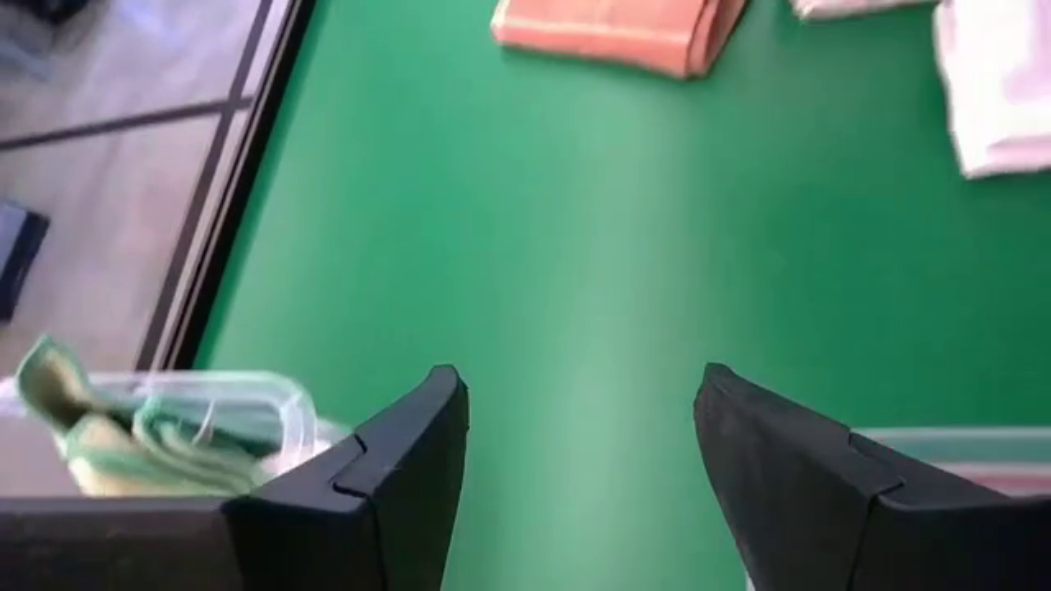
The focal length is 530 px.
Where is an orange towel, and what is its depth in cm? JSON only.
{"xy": [662, 35], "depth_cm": 40.3}
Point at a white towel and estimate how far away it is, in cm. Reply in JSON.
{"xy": [991, 33], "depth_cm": 31.7}
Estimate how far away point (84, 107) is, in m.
2.759
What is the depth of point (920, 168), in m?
0.340
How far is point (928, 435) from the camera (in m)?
0.291
